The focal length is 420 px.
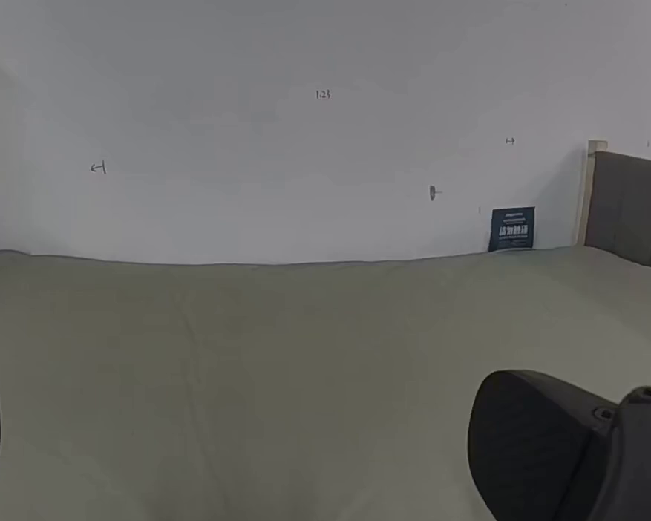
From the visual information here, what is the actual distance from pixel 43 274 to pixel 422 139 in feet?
3.654

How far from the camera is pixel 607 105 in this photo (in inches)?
49.58

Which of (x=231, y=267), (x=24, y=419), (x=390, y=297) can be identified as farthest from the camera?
(x=231, y=267)

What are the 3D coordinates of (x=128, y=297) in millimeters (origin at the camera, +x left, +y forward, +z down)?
(438, 882, 96)

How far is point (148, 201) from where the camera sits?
3.605 ft

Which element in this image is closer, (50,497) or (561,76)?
(50,497)

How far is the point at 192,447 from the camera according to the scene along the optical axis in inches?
19.68

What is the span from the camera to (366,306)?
922mm

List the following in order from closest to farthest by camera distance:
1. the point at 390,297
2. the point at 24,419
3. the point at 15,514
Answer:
1. the point at 15,514
2. the point at 24,419
3. the point at 390,297

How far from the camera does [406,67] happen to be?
1.097m

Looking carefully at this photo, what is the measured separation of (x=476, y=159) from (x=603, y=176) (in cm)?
45.1

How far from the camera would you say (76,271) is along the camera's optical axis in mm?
970

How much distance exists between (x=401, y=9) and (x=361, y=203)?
572 mm

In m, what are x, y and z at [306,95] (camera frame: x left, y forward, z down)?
(0.041, 1.075, -0.443)

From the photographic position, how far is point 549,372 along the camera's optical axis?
674mm

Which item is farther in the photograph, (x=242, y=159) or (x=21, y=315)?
(x=242, y=159)

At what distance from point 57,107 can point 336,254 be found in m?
0.924

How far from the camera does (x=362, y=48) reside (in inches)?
41.62

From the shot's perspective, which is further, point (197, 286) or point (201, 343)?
point (197, 286)

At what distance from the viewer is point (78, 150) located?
3.316ft

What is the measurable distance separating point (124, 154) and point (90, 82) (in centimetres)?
23.0

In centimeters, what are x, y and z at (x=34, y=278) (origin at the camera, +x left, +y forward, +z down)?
(71.4, 88.4, 7.6)

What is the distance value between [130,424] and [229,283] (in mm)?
512
